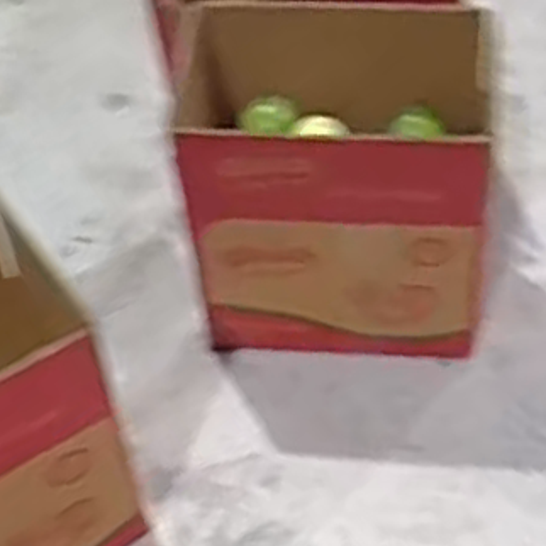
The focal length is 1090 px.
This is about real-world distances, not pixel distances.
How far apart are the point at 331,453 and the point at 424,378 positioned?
113 millimetres

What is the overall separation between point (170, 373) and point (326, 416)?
0.528ft

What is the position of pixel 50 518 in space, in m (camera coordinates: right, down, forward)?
(-0.173, 0.190, 0.850)

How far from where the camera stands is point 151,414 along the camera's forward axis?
1.036m

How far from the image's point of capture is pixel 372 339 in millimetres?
1046

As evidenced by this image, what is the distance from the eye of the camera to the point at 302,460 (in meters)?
0.982

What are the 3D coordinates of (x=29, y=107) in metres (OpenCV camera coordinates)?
(-0.312, -0.212, 1.408)

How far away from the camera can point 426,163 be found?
873 millimetres

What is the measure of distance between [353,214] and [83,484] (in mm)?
309

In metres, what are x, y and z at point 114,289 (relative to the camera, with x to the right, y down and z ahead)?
(-0.164, 0.017, 1.134)

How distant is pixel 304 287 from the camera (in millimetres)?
996

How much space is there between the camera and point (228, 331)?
41.67 inches

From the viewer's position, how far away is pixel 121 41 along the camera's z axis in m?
1.485

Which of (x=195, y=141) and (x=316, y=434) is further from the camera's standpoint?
(x=316, y=434)

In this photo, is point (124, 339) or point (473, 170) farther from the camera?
point (124, 339)

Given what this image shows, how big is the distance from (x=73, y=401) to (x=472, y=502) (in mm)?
359

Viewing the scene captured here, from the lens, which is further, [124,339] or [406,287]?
[124,339]

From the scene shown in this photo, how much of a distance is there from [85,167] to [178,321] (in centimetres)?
29.4

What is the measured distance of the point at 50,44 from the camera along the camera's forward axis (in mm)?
1484

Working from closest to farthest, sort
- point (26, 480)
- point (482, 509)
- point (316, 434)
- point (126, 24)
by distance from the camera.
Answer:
point (26, 480), point (482, 509), point (316, 434), point (126, 24)

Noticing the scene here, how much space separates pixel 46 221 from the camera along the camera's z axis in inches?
48.60

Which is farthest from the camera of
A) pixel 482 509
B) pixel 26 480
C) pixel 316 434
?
pixel 316 434

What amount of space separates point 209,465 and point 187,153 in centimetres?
28.8
